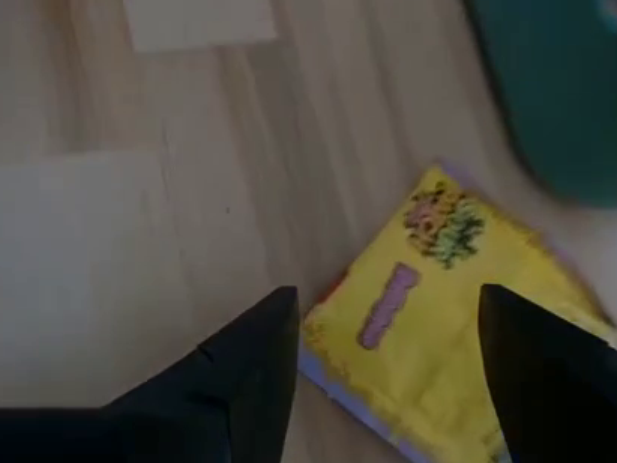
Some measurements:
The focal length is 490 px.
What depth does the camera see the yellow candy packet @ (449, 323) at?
Roughly 13.2 cm from the viewpoint.
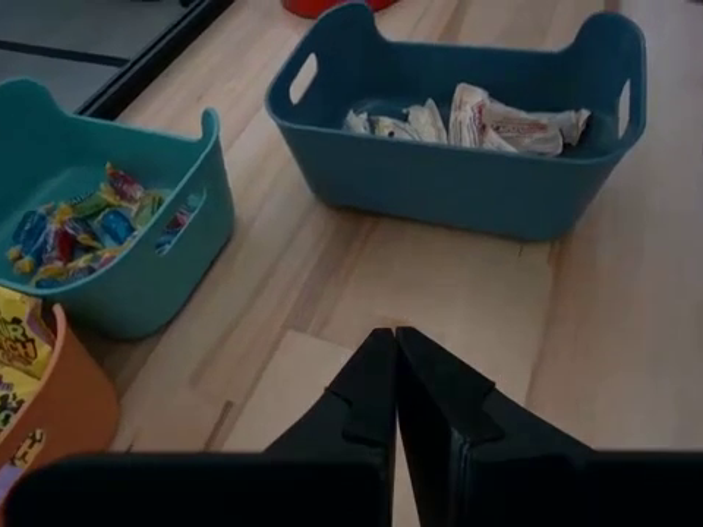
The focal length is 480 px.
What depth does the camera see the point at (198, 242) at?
Roughly 28.2 cm from the viewpoint.
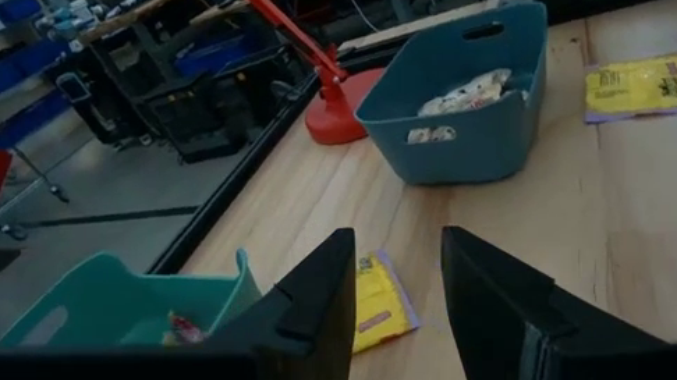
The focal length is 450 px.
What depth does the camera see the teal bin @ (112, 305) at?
Roughly 39.6 cm from the viewpoint.
